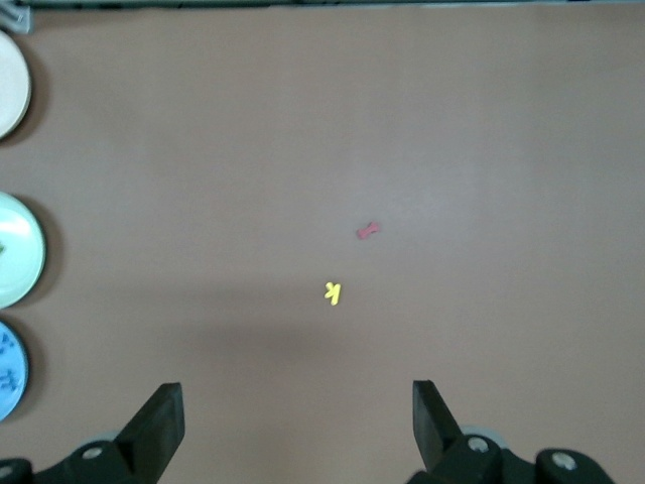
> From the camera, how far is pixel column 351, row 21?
Close to 62.5 centimeters.
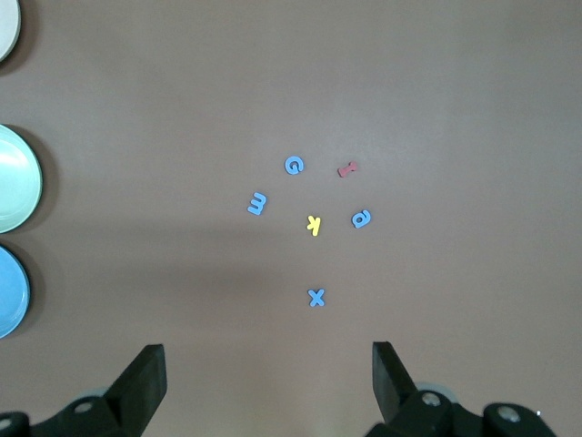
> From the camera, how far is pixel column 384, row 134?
Close to 61.7 centimeters.
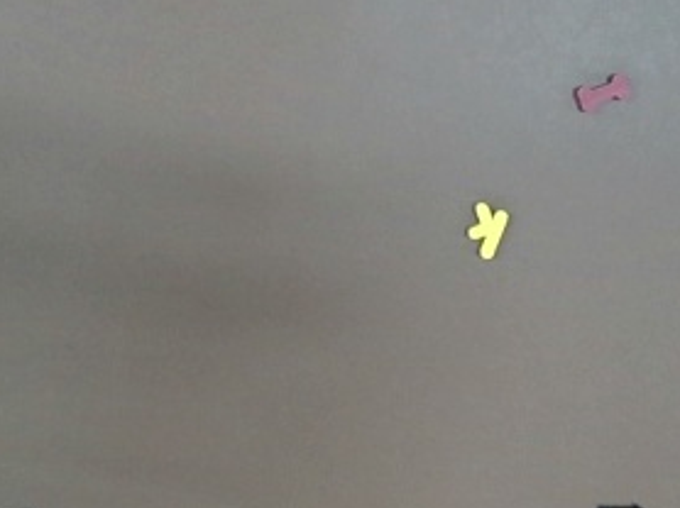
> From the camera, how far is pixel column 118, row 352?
Close to 66.3 centimeters.
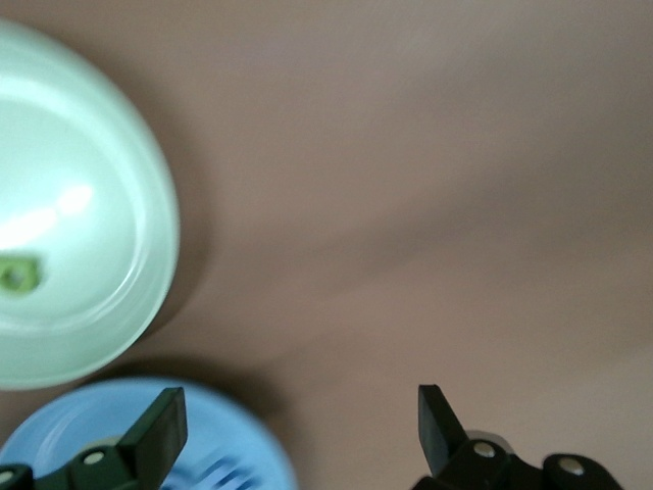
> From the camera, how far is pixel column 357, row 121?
Close to 23.1 centimeters.
